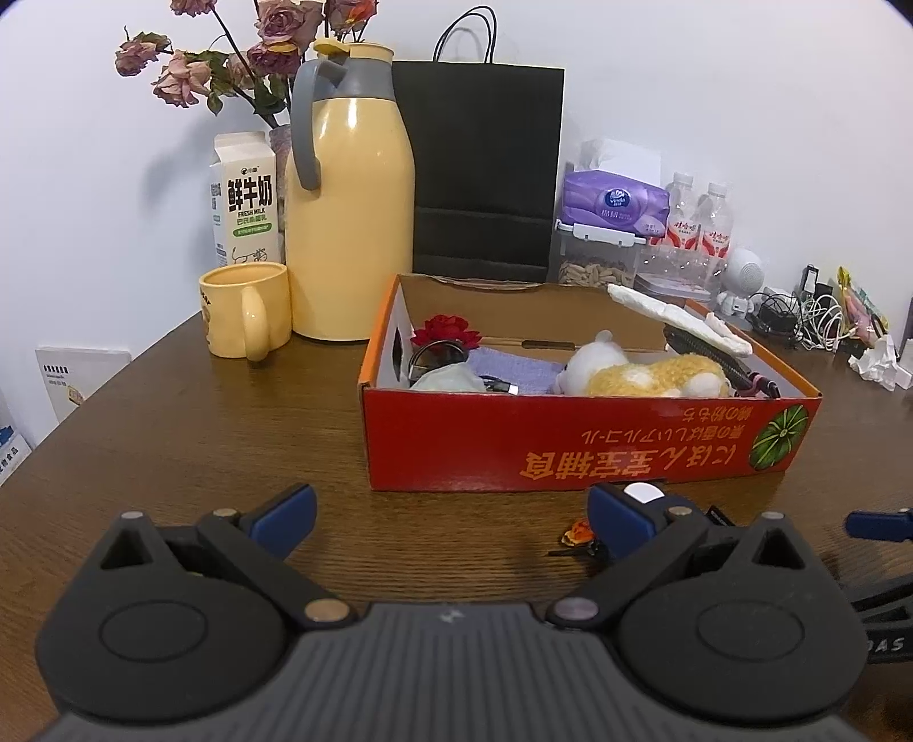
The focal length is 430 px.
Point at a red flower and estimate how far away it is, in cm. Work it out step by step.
Position in the image: (439, 328)
Edges: (416, 330), (480, 333)
Span in pixels = sqrt((480 - 416)**2 + (333 - 330)**2) = 64 px
Real span ~ 6.0 cm
Distance from the camera = focal length * real span / span in pixels = 430 * 6.0 / 64 = 40.3 cm
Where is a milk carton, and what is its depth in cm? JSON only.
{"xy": [242, 184], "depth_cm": 42.6}
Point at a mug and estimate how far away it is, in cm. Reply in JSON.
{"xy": [245, 302], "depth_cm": 33.9}
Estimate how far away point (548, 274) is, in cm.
55.8
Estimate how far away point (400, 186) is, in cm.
39.1
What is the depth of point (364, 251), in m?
0.394
